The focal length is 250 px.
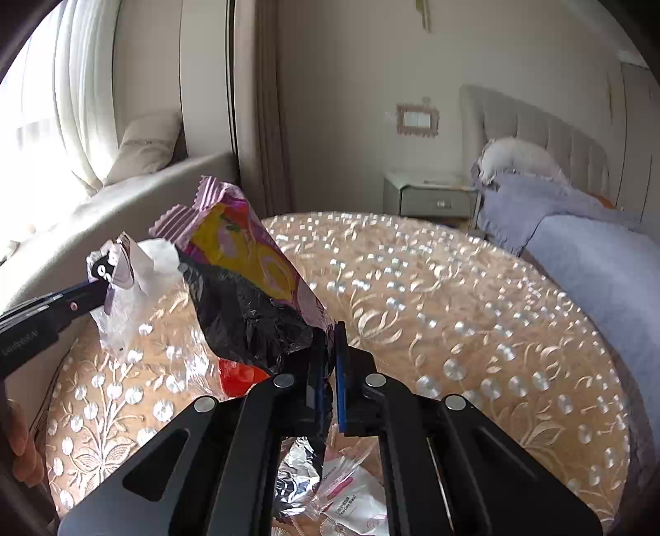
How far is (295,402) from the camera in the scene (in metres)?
0.07

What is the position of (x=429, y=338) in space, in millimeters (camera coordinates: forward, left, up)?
(250, -106, -72)

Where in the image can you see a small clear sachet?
[351, 495]

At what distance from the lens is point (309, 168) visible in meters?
1.41

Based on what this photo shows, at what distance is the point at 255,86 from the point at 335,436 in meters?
1.07

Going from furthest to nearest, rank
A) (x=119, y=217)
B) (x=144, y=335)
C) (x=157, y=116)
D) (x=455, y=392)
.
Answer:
(x=157, y=116), (x=119, y=217), (x=144, y=335), (x=455, y=392)

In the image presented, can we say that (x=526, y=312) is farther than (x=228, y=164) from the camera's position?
No

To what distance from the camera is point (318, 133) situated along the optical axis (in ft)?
4.25

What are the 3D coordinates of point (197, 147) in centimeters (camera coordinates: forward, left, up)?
(94.3, 60.0, 56.2)

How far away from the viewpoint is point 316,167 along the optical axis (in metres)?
1.40

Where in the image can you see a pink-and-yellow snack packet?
[248,256]

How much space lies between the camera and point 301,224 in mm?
501

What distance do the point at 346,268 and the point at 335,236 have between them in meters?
0.10

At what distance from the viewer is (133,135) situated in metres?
0.79

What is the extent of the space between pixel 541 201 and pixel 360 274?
1029 millimetres

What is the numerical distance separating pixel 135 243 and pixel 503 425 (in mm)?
333

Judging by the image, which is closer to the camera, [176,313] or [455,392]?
[455,392]

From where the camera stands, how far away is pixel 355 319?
280mm

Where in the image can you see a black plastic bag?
[248,318]

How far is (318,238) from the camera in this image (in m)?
0.45
